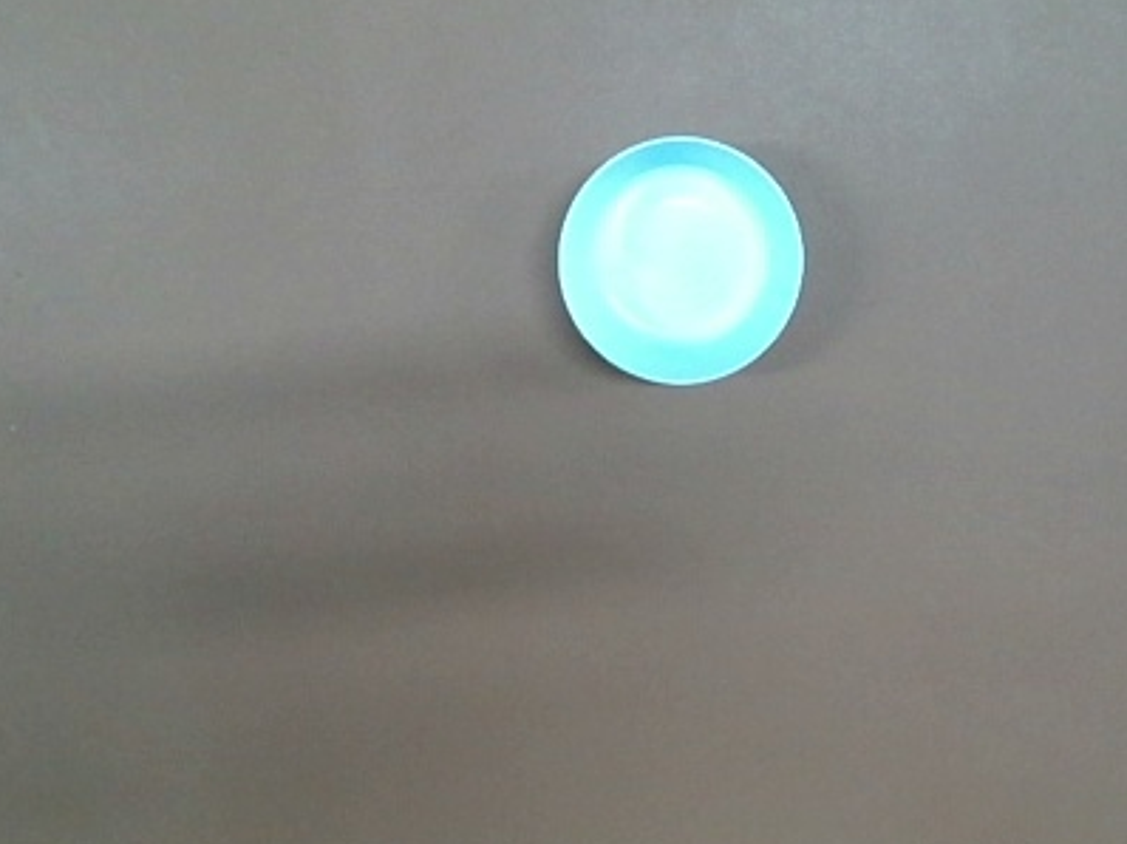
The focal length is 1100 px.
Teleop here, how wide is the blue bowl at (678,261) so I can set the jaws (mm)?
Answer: Roughly 124 mm
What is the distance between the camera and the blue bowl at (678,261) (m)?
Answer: Roughly 0.578 m
